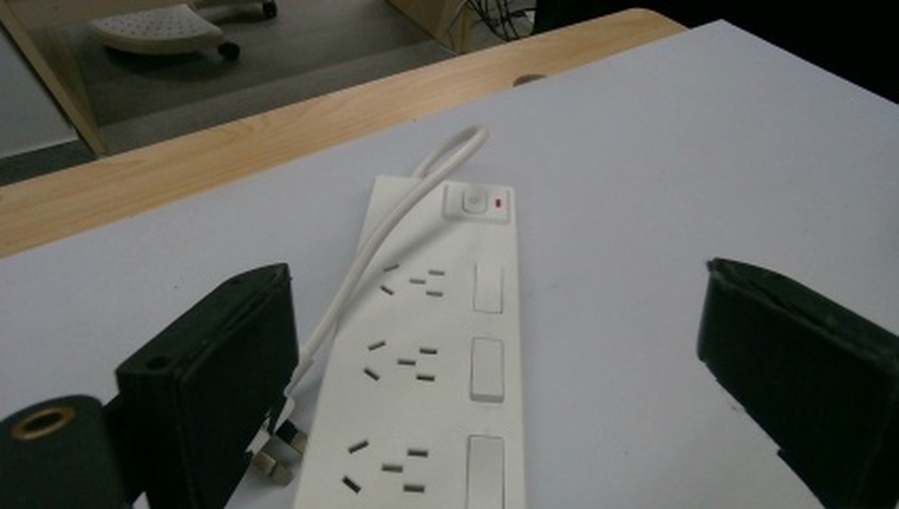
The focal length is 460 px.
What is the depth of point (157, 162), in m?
0.344
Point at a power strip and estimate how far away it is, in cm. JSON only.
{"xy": [416, 437], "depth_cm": 18.2}
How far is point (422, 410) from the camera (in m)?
0.190
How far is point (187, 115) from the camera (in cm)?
140.6
